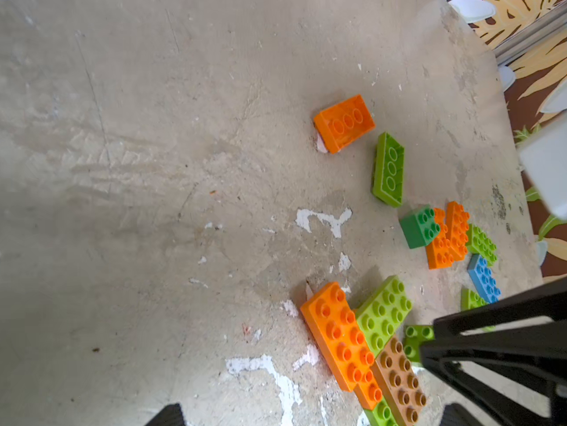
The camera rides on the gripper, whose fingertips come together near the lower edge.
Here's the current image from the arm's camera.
**camera to the orange brick located at (344, 122) distance pls**
0.254 meters

**In the wrist camera, up or down from the end effector centerline, how far is the orange brick located at (344, 122)?**
up by 0.068 meters

**What lateral offset do the fingertips have to make up to be aligned with the orange brick located at (344, 122)?**
right by 0.025 meters

